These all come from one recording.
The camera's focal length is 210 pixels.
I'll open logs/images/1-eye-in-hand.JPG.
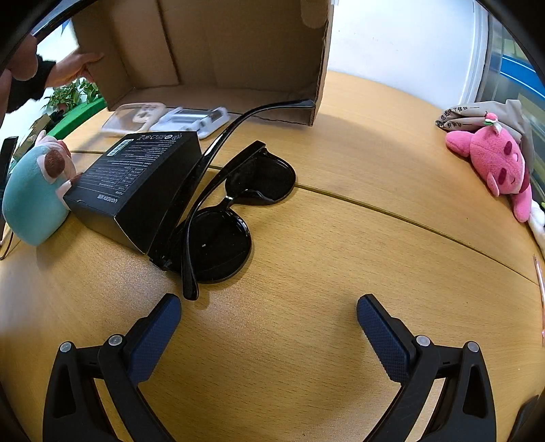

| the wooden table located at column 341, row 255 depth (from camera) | 0.133 metres |
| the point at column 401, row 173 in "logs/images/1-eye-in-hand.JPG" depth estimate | 0.188 metres |
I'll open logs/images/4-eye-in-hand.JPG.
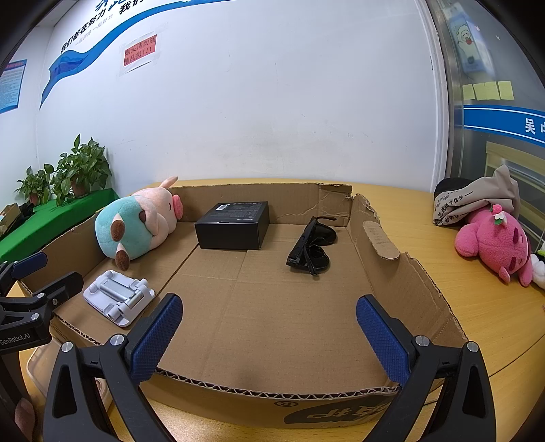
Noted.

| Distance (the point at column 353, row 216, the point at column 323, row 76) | 0.616 metres |
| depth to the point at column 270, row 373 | 0.139 metres |
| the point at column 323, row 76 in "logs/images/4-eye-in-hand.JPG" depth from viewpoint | 0.604 metres |
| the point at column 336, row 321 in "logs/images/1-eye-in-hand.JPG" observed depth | 0.107 metres |
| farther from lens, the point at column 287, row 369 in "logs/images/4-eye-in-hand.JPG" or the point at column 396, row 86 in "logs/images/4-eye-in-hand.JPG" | the point at column 396, row 86 in "logs/images/4-eye-in-hand.JPG" |
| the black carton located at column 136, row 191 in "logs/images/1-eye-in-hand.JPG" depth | 0.111 metres |
